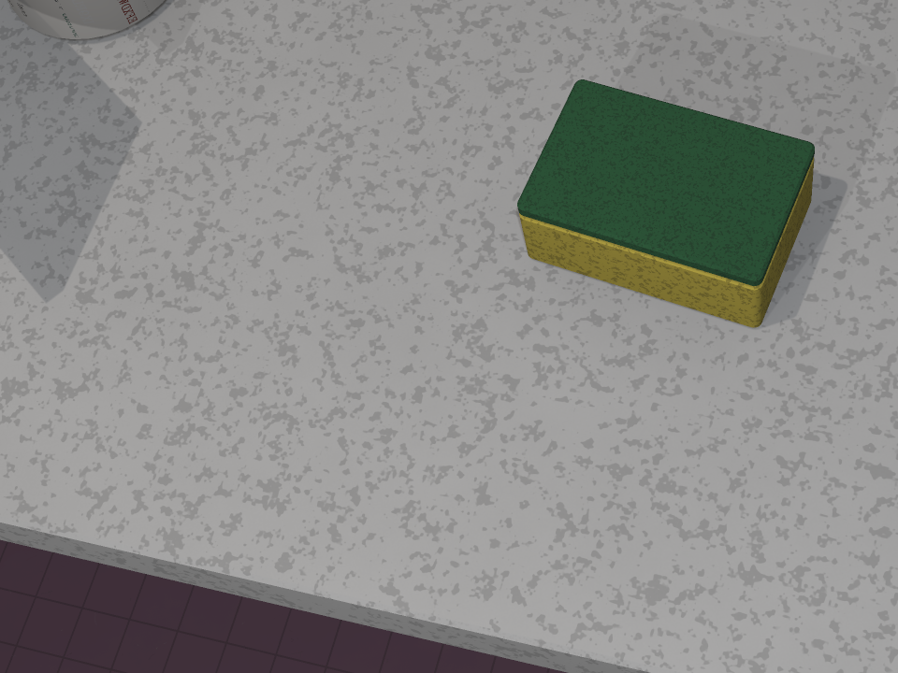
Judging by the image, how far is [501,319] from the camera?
2.244 ft

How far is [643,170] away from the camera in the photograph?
2.159 ft

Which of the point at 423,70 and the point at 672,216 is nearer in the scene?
the point at 672,216

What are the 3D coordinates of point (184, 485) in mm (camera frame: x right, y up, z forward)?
(-102, -58, 671)

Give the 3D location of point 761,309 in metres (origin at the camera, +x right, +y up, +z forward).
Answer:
(0.118, 0.010, 0.654)

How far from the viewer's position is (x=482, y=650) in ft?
2.13

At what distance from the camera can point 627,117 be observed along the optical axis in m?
0.67

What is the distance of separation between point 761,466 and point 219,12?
322mm

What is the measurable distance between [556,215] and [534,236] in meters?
0.02

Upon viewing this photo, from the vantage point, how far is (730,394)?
65.4 cm

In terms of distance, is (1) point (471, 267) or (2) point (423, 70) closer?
(1) point (471, 267)

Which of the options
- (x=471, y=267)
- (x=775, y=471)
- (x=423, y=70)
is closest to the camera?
(x=775, y=471)

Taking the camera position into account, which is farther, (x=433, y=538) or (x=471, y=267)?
(x=471, y=267)

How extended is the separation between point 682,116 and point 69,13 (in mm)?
277

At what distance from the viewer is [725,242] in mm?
639

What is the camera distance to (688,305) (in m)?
0.67

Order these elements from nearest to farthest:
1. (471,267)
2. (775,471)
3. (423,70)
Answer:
(775,471) < (471,267) < (423,70)

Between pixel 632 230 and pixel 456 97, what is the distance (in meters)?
0.13

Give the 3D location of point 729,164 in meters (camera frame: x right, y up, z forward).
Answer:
(0.106, 0.065, 0.654)

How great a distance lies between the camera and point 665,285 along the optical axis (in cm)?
66.3

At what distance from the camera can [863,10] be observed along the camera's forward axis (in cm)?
72.5

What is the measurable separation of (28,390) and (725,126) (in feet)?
0.97

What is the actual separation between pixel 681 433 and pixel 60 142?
0.30 metres
